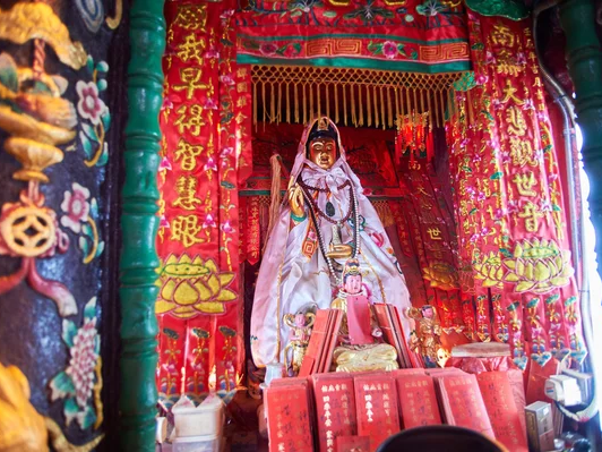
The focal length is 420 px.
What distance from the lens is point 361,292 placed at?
3400 mm

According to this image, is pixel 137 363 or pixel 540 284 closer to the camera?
pixel 137 363

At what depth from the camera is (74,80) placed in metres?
1.10

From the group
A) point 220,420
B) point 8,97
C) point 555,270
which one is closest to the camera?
point 8,97

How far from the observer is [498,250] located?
3.35m

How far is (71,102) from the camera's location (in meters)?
1.08

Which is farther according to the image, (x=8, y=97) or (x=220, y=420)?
(x=220, y=420)

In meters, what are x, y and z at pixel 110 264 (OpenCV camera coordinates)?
(-0.57, 0.11, 1.25)

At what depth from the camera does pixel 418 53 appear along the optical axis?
360 centimetres

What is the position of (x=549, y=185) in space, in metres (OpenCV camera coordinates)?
(2.03, -0.33, 3.41)

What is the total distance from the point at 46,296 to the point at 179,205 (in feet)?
7.11

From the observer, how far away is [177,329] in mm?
2952

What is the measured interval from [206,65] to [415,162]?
274 cm

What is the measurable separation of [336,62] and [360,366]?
2.40 meters

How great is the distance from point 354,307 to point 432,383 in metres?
0.97

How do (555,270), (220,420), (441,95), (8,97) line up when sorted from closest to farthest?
(8,97) → (220,420) → (555,270) → (441,95)

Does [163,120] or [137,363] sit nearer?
[137,363]

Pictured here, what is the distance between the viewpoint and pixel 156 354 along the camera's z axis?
1.35m

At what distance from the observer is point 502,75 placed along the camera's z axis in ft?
11.6

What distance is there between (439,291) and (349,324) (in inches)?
66.2

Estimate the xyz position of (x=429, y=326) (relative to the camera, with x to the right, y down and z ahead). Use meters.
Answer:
(1.00, 0.78, 3.26)

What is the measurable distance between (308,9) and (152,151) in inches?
105

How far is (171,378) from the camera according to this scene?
9.51ft
